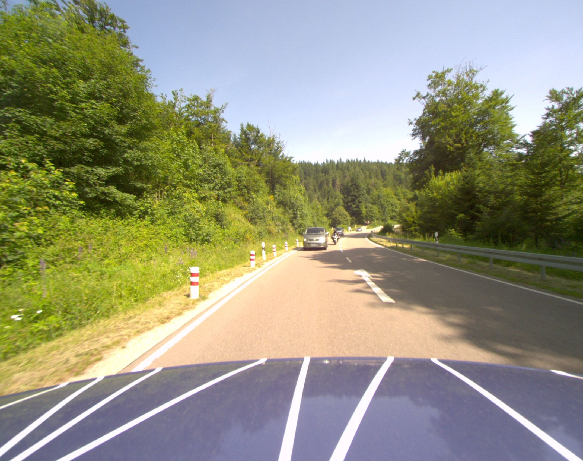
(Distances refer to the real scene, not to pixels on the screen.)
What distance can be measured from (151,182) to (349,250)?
49.7 ft

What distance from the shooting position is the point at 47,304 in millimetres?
5056

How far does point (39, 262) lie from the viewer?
6483 mm

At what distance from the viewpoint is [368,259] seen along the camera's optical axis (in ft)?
45.1

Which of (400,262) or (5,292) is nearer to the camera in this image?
(5,292)

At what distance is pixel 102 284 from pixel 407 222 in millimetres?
35746

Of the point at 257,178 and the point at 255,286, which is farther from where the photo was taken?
the point at 257,178

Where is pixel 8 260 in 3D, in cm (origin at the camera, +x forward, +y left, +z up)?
(580, 613, -66)

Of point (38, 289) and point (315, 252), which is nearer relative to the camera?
point (38, 289)

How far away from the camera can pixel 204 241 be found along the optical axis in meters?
14.3

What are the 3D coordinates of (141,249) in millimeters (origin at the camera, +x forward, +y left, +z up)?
(11262, 6499, -852)

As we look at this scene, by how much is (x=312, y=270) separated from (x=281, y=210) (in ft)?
94.7

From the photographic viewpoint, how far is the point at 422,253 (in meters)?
14.6

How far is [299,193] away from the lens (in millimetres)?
40135

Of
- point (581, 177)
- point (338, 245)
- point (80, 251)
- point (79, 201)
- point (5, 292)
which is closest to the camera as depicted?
point (5, 292)

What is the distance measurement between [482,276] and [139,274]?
450 inches

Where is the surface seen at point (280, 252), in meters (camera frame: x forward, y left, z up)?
(21.24, 0.84, -1.85)

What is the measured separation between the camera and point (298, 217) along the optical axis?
39806 mm

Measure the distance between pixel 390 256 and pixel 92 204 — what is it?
15856 millimetres

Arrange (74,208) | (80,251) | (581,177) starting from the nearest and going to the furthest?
(80,251), (74,208), (581,177)

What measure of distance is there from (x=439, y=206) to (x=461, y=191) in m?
4.94

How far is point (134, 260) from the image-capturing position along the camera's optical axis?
9.16m

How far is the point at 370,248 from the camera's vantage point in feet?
70.4
